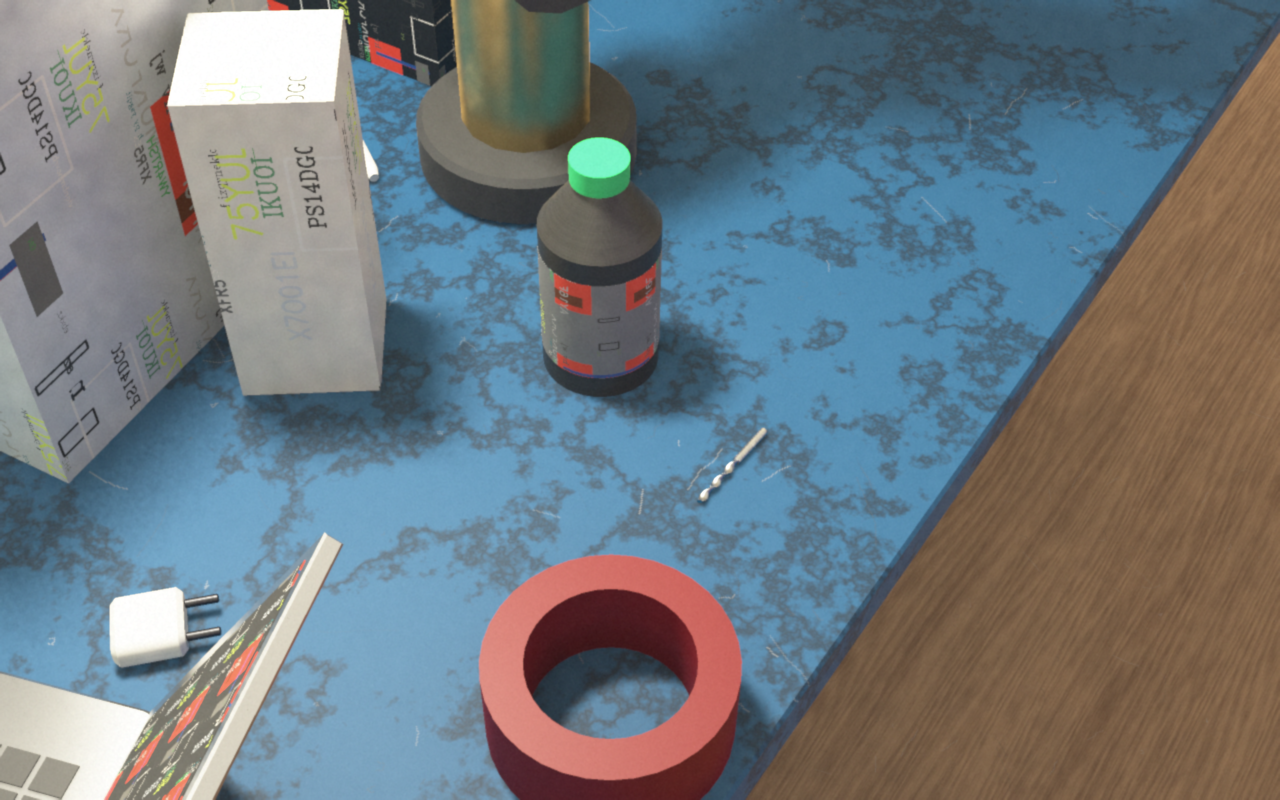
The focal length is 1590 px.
Measured from the camera, pixel <202, 75> is 72.0 cm away.
Pixel <275, 199> sits 75.1 cm from the camera.
The camera is separated from the box at <282, 197> by 75.0 cm.
Along the camera's viewing axis, the bottle at <600, 275> is 78.7 cm out.
Relative to the camera, pixel <601, 12> sits at a depth of 109.0 cm.
Looking through the camera, the charger at <154, 626> is about 73.5 cm away.
The depth offset of pixel <438, 330> relative to pixel <533, 767> is 22.4 cm.
Measured from the camera, pixel <543, 167> is 92.6 cm away.
